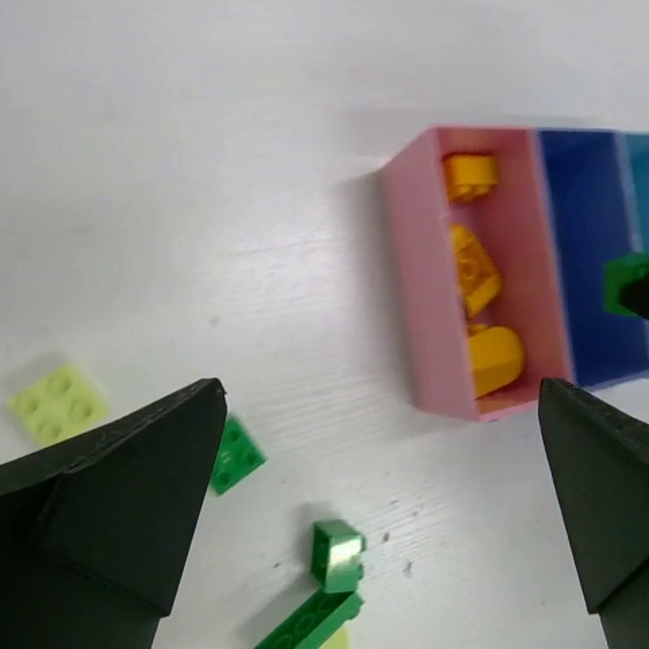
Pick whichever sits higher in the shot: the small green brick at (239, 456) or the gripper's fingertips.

The gripper's fingertips are higher in the shot.

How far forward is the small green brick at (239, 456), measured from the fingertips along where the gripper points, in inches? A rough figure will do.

Close to 2 inches.

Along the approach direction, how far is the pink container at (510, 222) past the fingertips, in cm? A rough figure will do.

It's 19 centimetres.

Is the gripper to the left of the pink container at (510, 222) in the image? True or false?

true

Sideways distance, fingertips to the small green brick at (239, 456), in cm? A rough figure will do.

Looks like 8 centimetres left.

